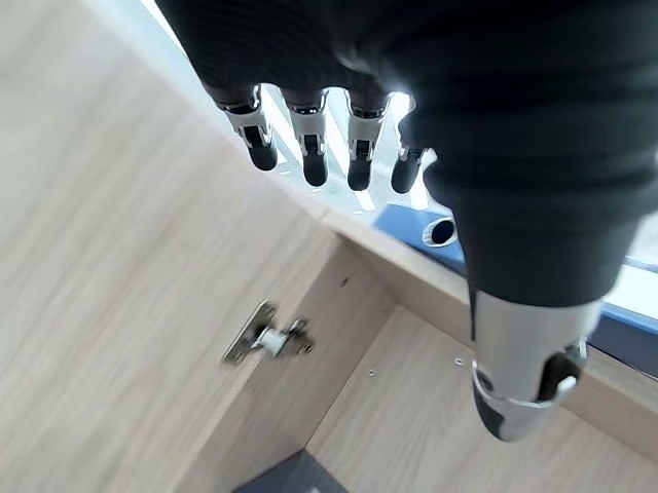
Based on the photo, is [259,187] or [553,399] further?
[259,187]

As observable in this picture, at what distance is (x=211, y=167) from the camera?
19.1 cm

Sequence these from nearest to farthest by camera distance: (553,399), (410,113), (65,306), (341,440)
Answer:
(410,113), (553,399), (65,306), (341,440)

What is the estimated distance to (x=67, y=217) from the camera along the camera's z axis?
0.506 ft

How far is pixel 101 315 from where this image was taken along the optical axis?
180 mm

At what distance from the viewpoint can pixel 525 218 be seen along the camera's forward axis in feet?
0.189

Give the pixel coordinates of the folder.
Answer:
(438,232)

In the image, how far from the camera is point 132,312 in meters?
0.191

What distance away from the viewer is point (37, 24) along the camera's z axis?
0.123 meters

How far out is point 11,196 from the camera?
13.8 centimetres

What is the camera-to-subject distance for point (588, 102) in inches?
1.75

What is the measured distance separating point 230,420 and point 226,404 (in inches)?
1.11

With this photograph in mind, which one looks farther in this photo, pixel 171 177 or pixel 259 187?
pixel 259 187

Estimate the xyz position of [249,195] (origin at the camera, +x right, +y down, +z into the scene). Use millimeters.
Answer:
(-59, -46, 214)

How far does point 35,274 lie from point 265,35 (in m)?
0.165

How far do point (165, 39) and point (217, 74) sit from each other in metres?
0.107

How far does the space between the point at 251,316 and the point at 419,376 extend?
390 millimetres

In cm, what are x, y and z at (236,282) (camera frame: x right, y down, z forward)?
(-7.3, 1.3, 23.2)
